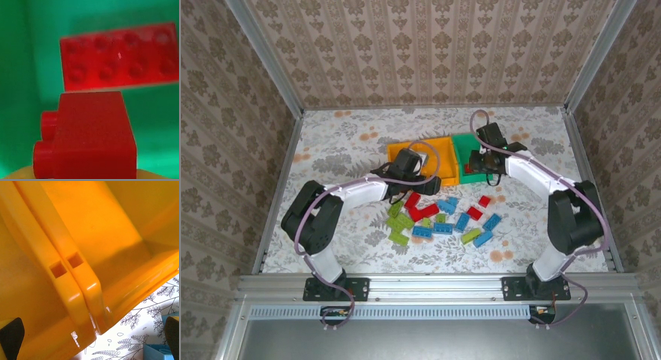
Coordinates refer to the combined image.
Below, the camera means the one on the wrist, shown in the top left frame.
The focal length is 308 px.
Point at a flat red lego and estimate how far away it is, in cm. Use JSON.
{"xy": [119, 56], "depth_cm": 16.5}
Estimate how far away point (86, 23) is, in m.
0.191
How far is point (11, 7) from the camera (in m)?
0.174
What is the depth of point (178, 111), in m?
0.177
